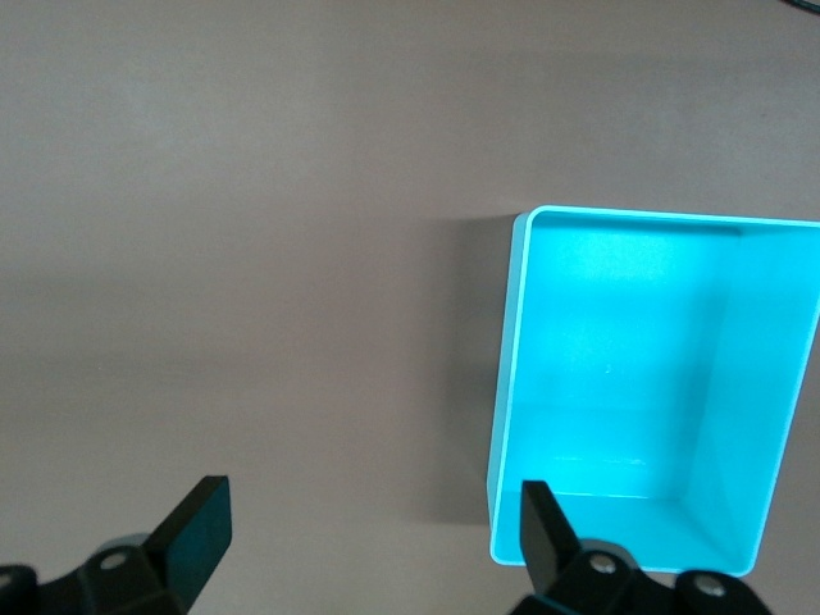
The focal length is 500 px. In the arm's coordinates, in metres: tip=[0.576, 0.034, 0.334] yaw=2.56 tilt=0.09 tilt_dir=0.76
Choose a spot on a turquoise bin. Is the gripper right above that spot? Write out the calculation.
Turquoise bin: pixel (659, 329)
Going straight down, the gripper lands at: (405, 299)
Offset right in the picture: about 0.256 m
Offset up in the picture: about -0.033 m
Picture right, in the arm's axes = (cos(yaw), sin(yaw)) = (cos(2.56), sin(2.56)) = (-0.836, 0.549)
Picture up, in the arm's axes = (-sin(yaw), cos(yaw)) = (-0.549, -0.836)
Move = offset right * picture right + offset up * picture up = 0.256 * (-0.836, 0.549) + (-0.033) * (-0.549, -0.836) = (-0.196, 0.168) m
Target = tip + move = (0.576, 0.034) + (-0.196, 0.168) = (0.380, 0.202) m
Length of the move = sqrt((-0.196)^2 + 0.168^2) = 0.258 m
Lined up (within 0.02 m)? 0.258 >= 0.02, so no
